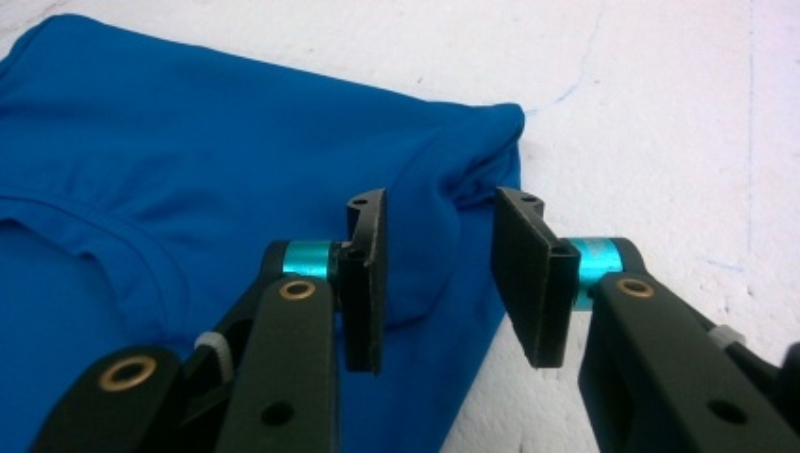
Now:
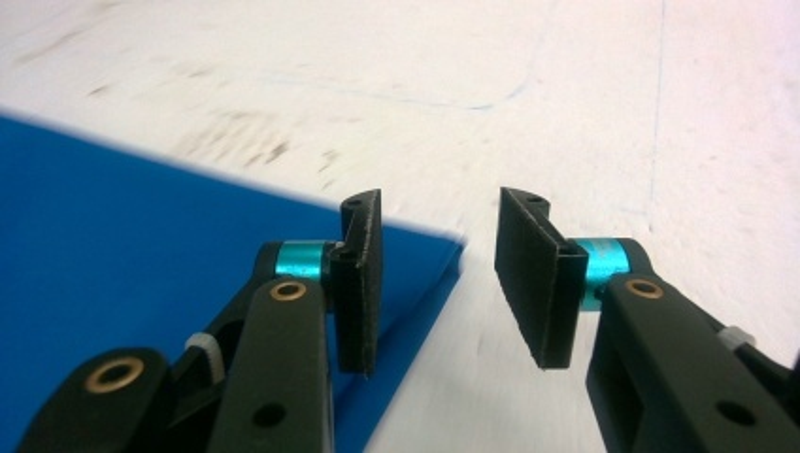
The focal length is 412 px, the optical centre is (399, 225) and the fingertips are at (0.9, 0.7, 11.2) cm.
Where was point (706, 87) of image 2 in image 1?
out of view
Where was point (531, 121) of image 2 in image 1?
[586, 132]
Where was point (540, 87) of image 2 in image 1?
[597, 89]
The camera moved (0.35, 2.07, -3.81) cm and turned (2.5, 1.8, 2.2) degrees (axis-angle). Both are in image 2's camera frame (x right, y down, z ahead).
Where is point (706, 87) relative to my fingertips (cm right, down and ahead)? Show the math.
In image 1: out of view, so can't triangulate
Depth: about 22.3 cm
Right of the camera: about 16.8 cm
Down from the camera: about -7.6 cm
From the fingertips = (right, down, depth) - fingertips = (16.8, -7.6, 22.3) - (0.9, 0.7, 11.2) = (15.9, -8.3, 11.1) cm
Would the fingertips close on that exact spot? no
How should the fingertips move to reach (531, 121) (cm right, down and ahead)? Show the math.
In image 1: (586, 132)
Lens distortion: small
Without the rotation = (586, 132) rotated by (-2.5, -1.8, -2.2) degrees = (566, 145)
Disparity in x = 566 - 531 = 35 px
Pixels from centre = 566 - 399 = 167 px
Depth = (focal length * move right - pixels from centre * move ahead) / disparity = (412 * 0.35 - 167 * (-3.81)) / 35 = (144.2 - (-636.27)) / 35 = 780.47 / 35 = 22.3 cm
Right of the camera = (x - centre x) * depth / focal length = (531 - 399) * 22.3 / 412 = 7.1 cm
Down from the camera = (y - centre y) * depth / focal length = (121 - 225) * 22.3 / 412 = -5.6 cm
From the fingertips = (right, down, depth) - fingertips = (7.1, -5.6, 22.3) - (0.9, 0.7, 11.2) = (6.2, -6.3, 11.1) cm
Would the fingertips close on that exact spot? no
